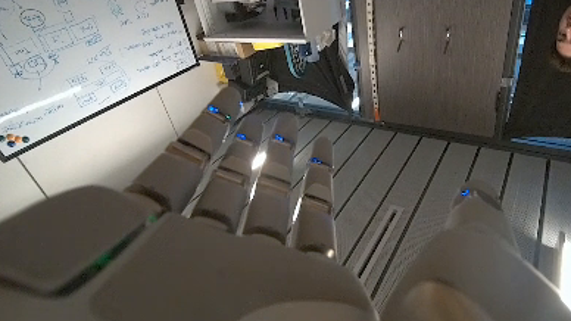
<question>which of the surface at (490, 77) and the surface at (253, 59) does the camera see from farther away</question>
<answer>Farther: the surface at (253, 59)</answer>
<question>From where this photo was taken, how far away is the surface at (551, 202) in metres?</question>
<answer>I'd estimate 1.34m.</answer>
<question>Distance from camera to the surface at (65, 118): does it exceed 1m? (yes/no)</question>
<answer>yes</answer>
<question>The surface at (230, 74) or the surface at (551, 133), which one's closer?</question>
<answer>The surface at (551, 133), it seems.</answer>
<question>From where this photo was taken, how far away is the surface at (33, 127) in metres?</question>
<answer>Looks like 1.55m.</answer>
